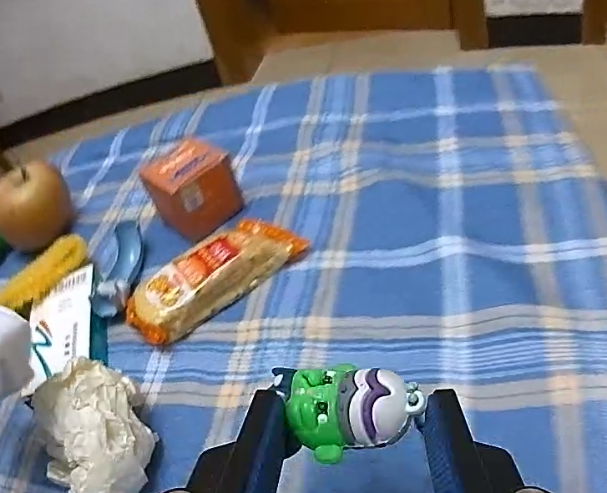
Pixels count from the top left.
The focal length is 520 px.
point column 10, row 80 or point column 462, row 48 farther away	point column 10, row 80
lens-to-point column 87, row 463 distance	0.19 m
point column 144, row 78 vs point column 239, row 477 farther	point column 144, row 78
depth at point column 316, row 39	2.05 m
